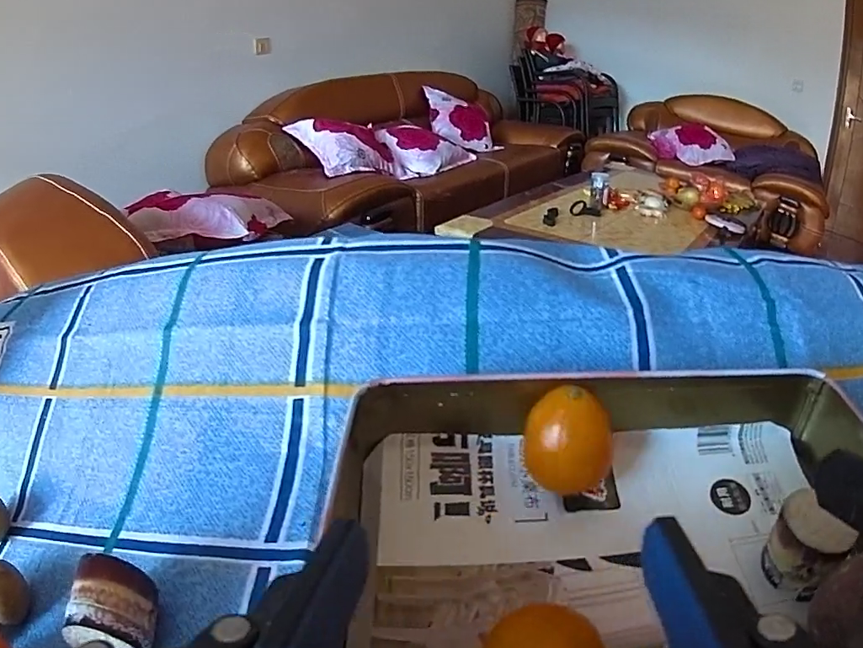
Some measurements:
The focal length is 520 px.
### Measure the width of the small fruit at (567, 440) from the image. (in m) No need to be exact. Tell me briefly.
The small fruit at (567, 440) is roughly 0.03 m across.

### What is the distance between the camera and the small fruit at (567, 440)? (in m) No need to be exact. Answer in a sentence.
The camera is separated from the small fruit at (567, 440) by 0.18 m.

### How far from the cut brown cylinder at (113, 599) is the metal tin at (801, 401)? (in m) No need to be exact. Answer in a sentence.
The distance of the metal tin at (801, 401) from the cut brown cylinder at (113, 599) is about 0.28 m.

